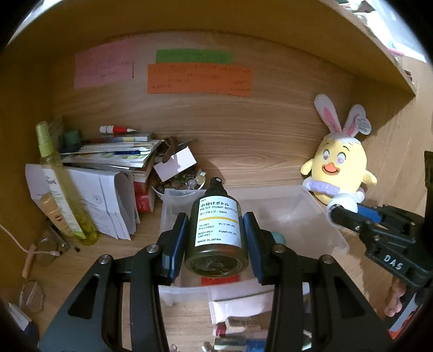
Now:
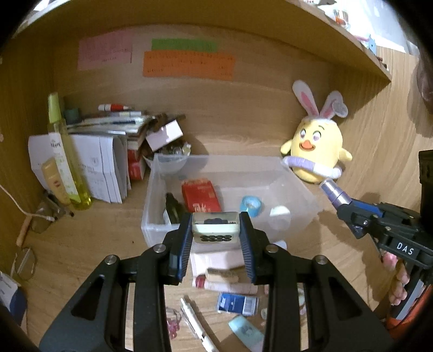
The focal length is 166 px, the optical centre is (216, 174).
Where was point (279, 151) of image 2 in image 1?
[299, 172]
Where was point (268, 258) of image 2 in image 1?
on the gripper
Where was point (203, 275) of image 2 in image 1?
[223, 323]
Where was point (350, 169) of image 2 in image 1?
[372, 190]
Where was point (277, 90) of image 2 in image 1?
[298, 106]
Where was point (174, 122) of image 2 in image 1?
[186, 148]
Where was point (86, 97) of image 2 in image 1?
[86, 117]
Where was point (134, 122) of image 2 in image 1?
[139, 153]
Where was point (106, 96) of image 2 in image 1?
[108, 116]
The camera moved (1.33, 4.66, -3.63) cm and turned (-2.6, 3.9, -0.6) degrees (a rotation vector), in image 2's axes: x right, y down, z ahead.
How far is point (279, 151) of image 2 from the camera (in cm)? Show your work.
Same point in image 1: (299, 172)
Lens distortion: too large to triangulate
Depth ~ 49.2 cm
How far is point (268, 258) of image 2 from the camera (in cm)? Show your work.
Same point in image 1: it moves with the camera, so can't triangulate
Depth ~ 7.2 cm
